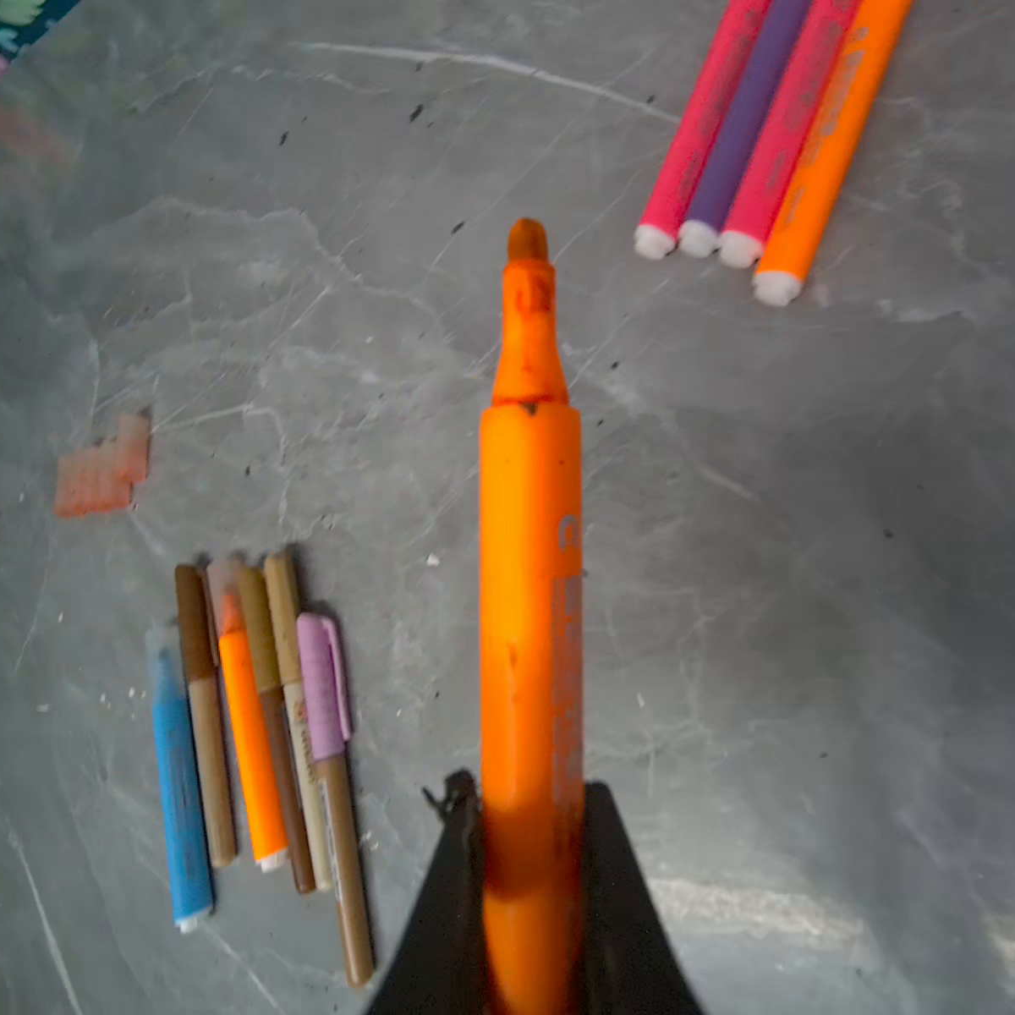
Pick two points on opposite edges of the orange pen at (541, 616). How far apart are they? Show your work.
Physical span ≈ 1.3 cm
Endpoints: (481, 617), (581, 616)
Span in pixels = sqrt((581 - 481)^2 + (617 - 616)^2) = 100 px
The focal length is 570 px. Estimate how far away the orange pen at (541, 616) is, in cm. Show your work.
Depth = focal length * physical span / span in pixels = 570 * 1.3 / 100 = 7.4 cm
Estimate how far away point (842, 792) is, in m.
0.17
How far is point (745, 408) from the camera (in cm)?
19.4
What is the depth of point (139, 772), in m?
0.30
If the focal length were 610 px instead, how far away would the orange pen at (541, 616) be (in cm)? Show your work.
Depth = focal length * physical span / span in pixels = 610 * 1.3 / 100 = 7.9 cm
